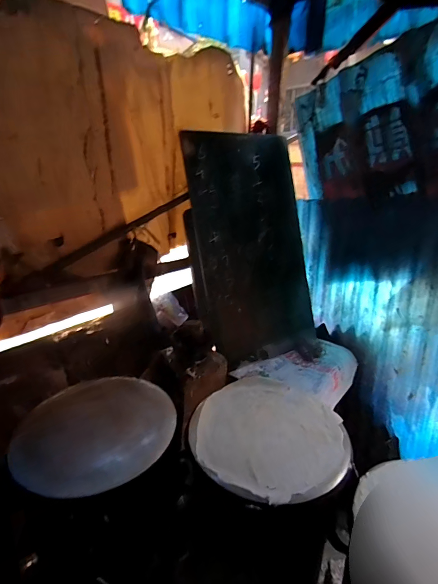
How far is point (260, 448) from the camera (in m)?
0.784
